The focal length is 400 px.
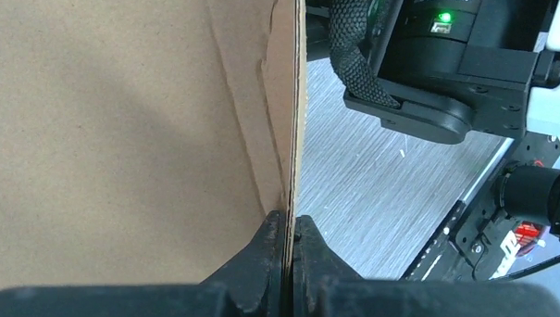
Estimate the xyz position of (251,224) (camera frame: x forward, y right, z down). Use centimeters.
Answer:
(17.9, -1.3, 3.0)

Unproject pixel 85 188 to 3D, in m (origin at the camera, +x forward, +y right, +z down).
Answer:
(0.189, -0.091, 0.014)

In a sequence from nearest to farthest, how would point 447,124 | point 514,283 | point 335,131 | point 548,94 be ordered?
point 514,283 → point 548,94 → point 447,124 → point 335,131

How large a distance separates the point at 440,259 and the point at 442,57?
33.7cm

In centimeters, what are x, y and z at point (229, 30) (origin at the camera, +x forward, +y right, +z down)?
(17.2, -2.1, -5.4)

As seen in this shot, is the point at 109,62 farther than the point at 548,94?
Yes

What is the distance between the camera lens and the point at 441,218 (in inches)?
16.71

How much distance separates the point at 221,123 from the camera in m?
0.18

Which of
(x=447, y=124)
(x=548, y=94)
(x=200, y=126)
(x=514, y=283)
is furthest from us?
(x=200, y=126)

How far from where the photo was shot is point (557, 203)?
0.39 meters

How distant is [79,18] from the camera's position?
0.18m

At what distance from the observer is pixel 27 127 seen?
18.8cm

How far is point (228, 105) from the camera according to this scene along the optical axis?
17.5 centimetres

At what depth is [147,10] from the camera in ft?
0.58

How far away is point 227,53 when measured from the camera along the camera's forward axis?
17.4cm

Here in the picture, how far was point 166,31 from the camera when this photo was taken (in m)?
0.18

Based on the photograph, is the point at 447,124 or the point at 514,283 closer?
the point at 514,283

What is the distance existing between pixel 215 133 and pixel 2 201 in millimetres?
112

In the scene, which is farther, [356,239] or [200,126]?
[356,239]

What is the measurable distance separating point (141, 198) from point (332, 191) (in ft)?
0.68

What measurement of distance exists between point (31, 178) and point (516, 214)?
1.490ft

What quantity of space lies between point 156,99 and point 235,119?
0.04 metres

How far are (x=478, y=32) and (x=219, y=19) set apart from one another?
0.336ft
